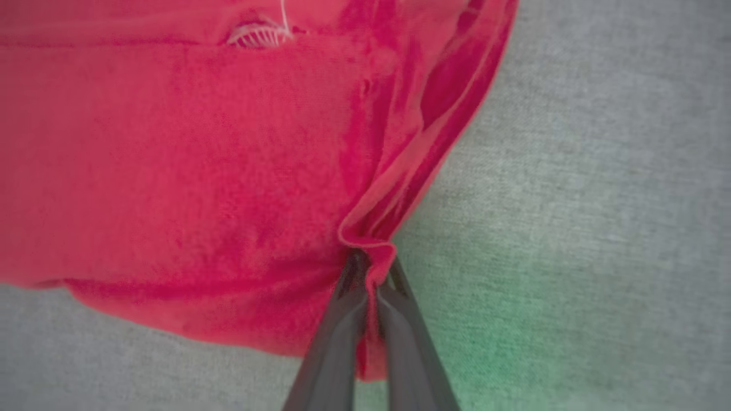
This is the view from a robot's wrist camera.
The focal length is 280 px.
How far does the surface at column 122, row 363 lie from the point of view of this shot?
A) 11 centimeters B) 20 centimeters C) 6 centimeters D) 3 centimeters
A
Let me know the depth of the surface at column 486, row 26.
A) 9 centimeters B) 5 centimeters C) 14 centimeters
A
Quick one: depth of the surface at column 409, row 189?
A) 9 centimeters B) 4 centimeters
A
